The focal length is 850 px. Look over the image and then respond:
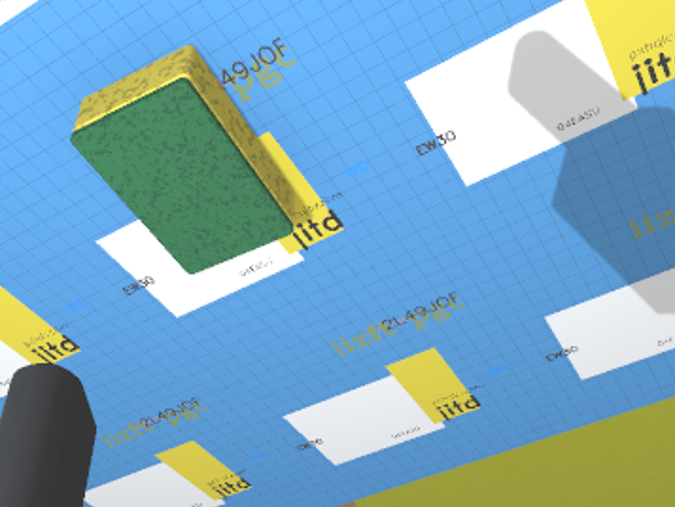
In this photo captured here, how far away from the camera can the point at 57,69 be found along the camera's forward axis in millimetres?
423

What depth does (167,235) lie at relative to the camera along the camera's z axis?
0.45 meters

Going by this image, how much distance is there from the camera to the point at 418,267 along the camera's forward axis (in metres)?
0.52

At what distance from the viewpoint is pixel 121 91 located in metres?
0.41

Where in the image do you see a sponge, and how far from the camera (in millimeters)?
[186, 161], 419 millimeters

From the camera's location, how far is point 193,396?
0.60m

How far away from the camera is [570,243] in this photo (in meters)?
0.51

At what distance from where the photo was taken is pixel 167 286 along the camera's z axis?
525 millimetres
